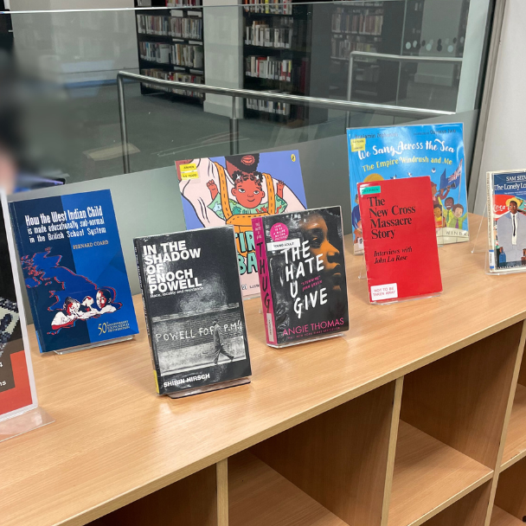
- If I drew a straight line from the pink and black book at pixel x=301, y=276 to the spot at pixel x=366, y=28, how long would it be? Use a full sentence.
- As the crow flies, the pink and black book at pixel x=301, y=276 to the spot at pixel x=366, y=28 is 702 mm.
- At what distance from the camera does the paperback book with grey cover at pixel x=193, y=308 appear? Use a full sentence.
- The distance from the camera to the paperback book with grey cover at pixel x=193, y=308 is 980 mm.
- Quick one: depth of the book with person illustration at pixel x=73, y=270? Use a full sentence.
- From the viewpoint of this photo, the book with person illustration at pixel x=73, y=270 is 1061 mm away.
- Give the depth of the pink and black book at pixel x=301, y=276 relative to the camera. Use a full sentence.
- From the lens, the pink and black book at pixel x=301, y=276 is about 1075 mm away.
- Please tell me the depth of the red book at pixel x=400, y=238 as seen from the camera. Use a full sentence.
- The camera sees the red book at pixel x=400, y=238 at a depth of 1232 mm.
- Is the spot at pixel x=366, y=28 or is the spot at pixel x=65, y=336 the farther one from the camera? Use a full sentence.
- When the spot at pixel x=366, y=28 and the spot at pixel x=65, y=336 are compared by camera distance, the farther is the spot at pixel x=366, y=28.
